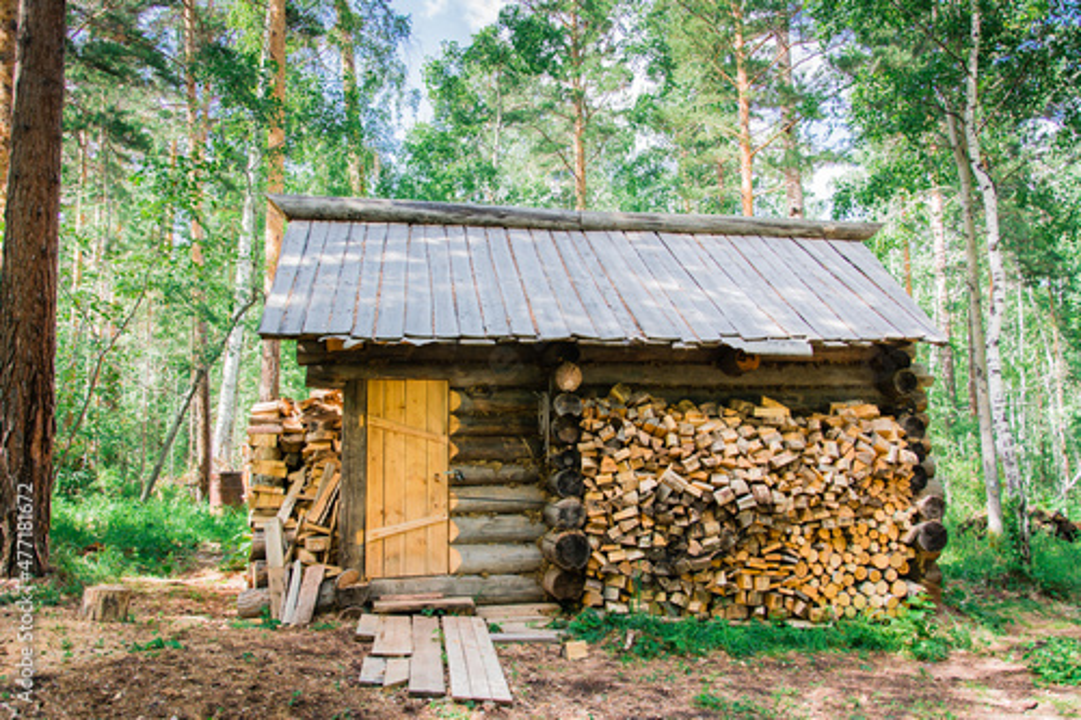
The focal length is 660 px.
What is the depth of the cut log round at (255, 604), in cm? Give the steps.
Edges: (236, 602), (270, 602)
True span ≈ 30.3 cm
Apparent span = 270 - 236 = 34 px
Depth = focal length * true span / apparent span = 660 * 30.3 / 34 = 588.2 cm
